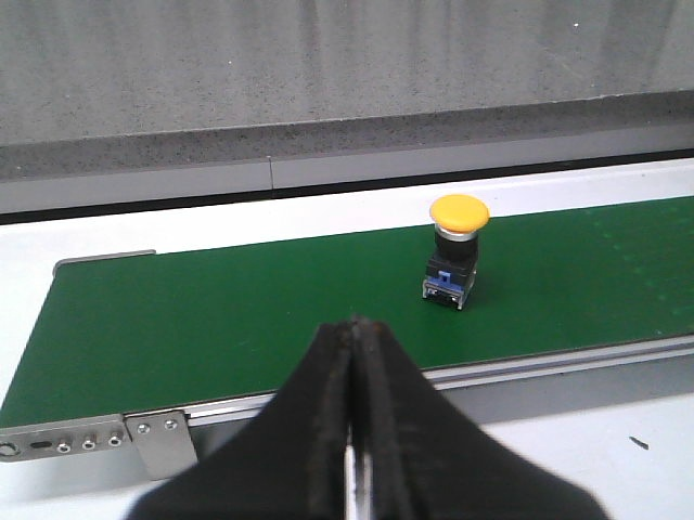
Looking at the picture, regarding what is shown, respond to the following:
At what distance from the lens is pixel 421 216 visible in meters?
0.584

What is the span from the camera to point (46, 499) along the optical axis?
0.345 m

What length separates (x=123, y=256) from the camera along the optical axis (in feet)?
1.412

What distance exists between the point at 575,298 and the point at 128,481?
331mm

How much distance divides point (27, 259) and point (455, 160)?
1.546ft

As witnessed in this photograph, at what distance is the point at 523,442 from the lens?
372 mm

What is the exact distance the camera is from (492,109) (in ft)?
1.905

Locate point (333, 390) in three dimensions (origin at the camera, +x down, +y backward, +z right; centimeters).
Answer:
(2.5, -8.7, -0.2)

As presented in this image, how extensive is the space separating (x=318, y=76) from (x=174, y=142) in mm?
202

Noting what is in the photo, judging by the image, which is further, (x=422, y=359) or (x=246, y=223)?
(x=246, y=223)

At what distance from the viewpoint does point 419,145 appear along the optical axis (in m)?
0.599

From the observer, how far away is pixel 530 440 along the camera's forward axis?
1.222ft

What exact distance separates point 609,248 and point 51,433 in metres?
0.409

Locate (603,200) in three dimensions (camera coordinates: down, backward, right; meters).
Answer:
(-0.039, -0.597, 0.285)

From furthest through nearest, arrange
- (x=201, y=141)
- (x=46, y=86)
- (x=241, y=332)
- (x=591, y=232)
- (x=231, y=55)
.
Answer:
(x=231, y=55)
(x=46, y=86)
(x=201, y=141)
(x=591, y=232)
(x=241, y=332)

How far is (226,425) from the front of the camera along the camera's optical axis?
372mm

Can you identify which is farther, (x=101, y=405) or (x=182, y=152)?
(x=182, y=152)

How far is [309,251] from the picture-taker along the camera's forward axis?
0.433m

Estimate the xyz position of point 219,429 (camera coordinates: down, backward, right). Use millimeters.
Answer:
(135, -372, -89)

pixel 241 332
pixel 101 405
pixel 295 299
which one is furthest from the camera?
pixel 295 299

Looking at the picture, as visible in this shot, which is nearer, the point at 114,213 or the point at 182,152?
the point at 182,152

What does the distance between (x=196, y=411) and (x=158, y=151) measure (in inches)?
12.56

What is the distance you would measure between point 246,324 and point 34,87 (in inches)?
18.40
